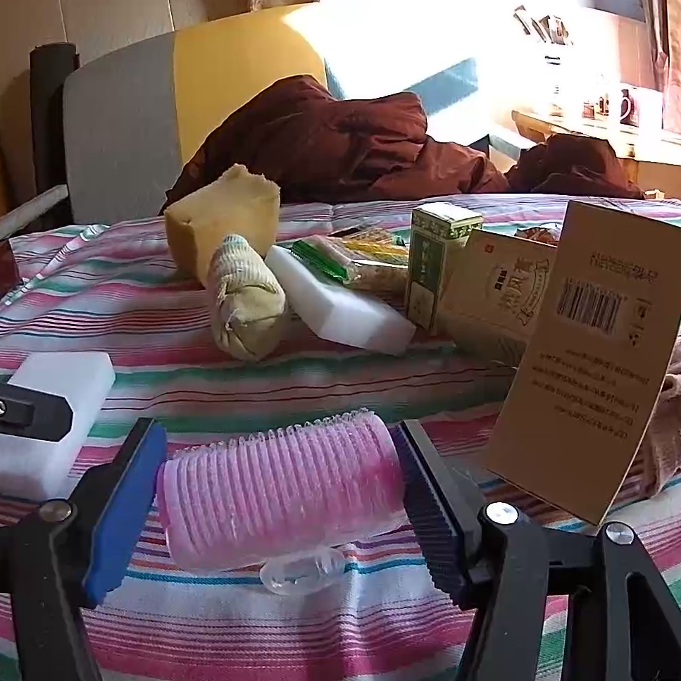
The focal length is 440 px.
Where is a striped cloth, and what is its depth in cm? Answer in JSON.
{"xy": [241, 677], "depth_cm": 9.8}
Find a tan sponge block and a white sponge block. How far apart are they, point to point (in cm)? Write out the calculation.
Tan sponge block: pixel (241, 201), depth ≈ 32.3 cm
White sponge block: pixel (6, 465), depth ≈ 16.3 cm
Gap across the image ≈ 18.3 cm
Depth gap = 32.3 - 16.3 = 16.0 cm
Distance = sqrt(gap across the image^2 + depth gap^2) = sqrt(18.3^2 + 16.0^2) = 24.3 cm
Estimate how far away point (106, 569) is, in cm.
6.8
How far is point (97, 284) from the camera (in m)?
0.36
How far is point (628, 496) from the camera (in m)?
0.12
